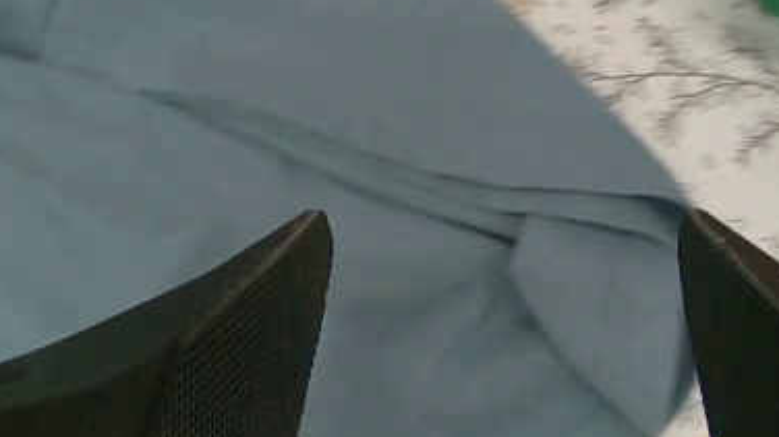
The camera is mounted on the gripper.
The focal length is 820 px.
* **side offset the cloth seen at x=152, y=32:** left 12.4 cm
